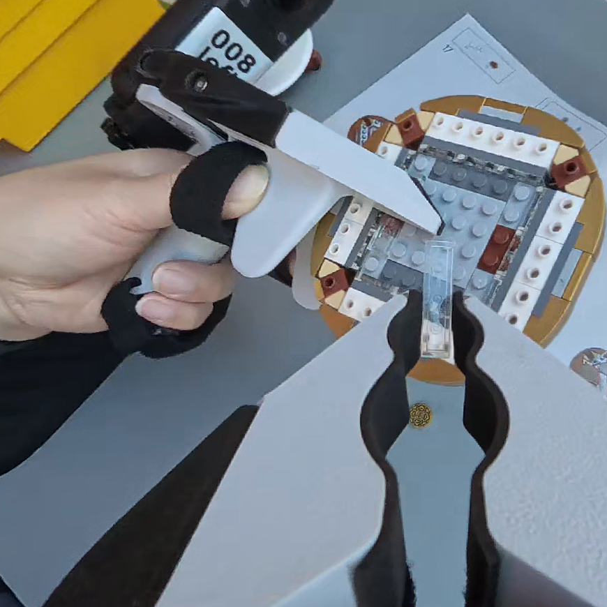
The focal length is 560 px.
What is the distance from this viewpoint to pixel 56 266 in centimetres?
24.3

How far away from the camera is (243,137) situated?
224 millimetres

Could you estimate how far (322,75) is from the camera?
1.499 ft

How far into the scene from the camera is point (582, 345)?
321 millimetres

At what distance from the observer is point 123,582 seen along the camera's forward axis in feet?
0.238

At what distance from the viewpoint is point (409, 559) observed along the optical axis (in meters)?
0.320

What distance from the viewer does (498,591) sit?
0.065 m

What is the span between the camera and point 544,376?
0.305 ft

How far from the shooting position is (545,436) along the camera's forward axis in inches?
3.16
